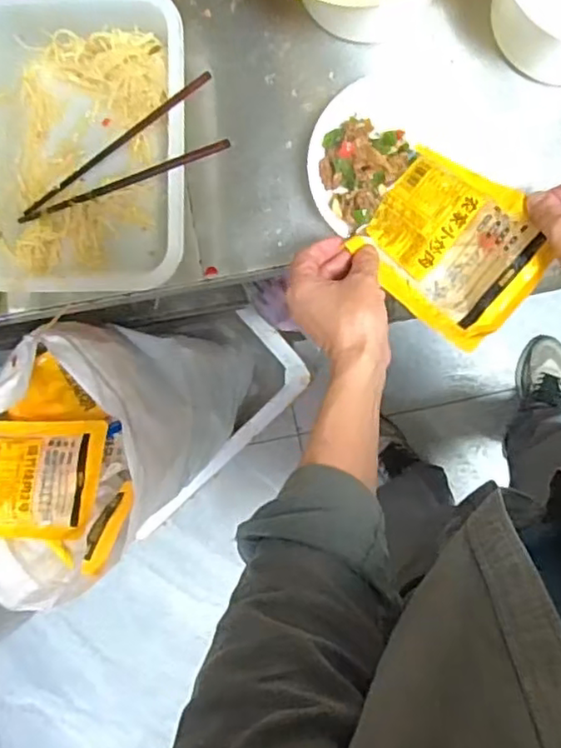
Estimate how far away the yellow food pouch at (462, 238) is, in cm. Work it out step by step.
Opposite edges: (388, 188), (529, 295)
Actual span ≈ 15.5 cm
Span in pixels = √((529 - 388)² + (295 - 188)²) = 177 px
Focal length ≈ 630 px
Distance = focal length × actual span / span in pixels = 630 × 15.5 / 177 = 55.2 cm
